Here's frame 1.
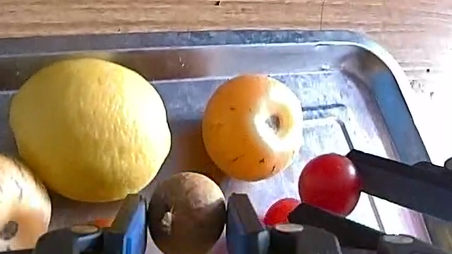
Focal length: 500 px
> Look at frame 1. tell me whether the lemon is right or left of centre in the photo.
left
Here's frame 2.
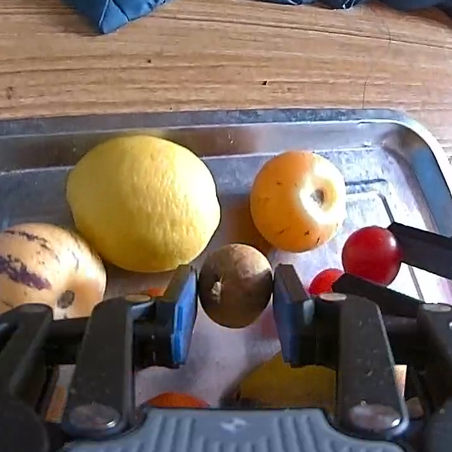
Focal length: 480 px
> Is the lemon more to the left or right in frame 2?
left
